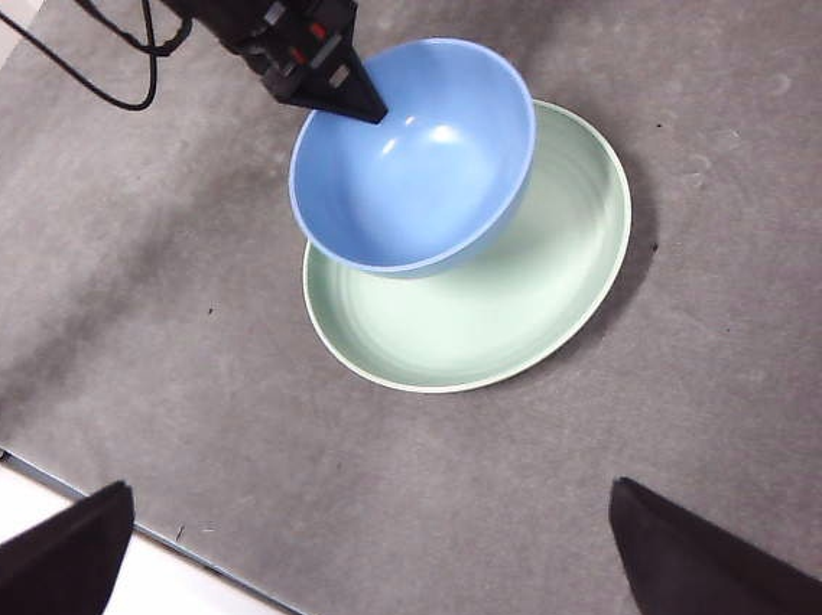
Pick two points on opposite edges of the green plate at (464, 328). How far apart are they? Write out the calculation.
True span ~ 18.6 cm
Opposite edges: (338, 357), (625, 176)
Apparent span = sqrt((625 - 338)**2 + (357 - 176)**2) = 339 px
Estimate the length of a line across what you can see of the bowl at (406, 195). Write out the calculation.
True span ~ 13.9 cm
Opposite edges: (322, 251), (517, 70)
Apparent span = sqrt((517 - 322)**2 + (251 - 70)**2) = 266 px
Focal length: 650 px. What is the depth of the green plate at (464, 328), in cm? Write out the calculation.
Distance = focal length * true span / apparent span = 650 * 18.6 / 339 = 35.7 cm
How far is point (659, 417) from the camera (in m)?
0.322
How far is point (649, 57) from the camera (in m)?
0.406
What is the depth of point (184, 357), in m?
0.468
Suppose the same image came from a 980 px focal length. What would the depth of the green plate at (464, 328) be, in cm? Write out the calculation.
Distance = focal length * true span / apparent span = 980 * 18.6 / 339 = 53.8 cm
